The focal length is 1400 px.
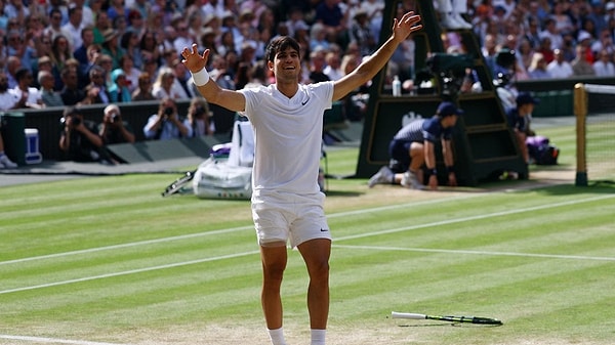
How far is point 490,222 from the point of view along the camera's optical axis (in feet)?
53.6

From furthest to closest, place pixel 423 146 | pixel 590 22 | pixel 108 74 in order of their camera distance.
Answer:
1. pixel 590 22
2. pixel 108 74
3. pixel 423 146

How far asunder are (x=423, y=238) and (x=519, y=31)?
23352 mm

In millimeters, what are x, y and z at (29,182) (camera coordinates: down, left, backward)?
(159, 4320, -21672)

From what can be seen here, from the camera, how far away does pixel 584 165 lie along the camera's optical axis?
20.0 m

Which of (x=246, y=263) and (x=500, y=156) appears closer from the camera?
(x=246, y=263)

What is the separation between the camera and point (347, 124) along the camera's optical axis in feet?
95.7

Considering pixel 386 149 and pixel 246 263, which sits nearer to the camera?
pixel 246 263

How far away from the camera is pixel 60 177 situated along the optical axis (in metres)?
22.4

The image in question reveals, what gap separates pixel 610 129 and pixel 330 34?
406 inches

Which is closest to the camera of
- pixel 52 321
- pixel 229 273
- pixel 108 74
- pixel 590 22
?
pixel 52 321

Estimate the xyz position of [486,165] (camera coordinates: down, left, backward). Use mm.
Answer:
(-108, -2685, -20953)

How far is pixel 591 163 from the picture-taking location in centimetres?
2291

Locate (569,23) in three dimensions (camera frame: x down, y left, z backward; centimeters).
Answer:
(-425, -745, -3969)

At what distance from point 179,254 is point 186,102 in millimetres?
12565

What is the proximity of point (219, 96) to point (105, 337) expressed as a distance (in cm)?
222

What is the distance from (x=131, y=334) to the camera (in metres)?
9.95

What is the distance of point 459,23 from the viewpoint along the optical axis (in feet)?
70.4

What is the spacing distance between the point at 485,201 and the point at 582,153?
82.3 inches

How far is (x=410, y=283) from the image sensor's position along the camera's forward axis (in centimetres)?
1217

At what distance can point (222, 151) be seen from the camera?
64.8 ft

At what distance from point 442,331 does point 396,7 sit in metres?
12.0

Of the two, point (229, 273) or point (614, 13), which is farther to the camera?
point (614, 13)
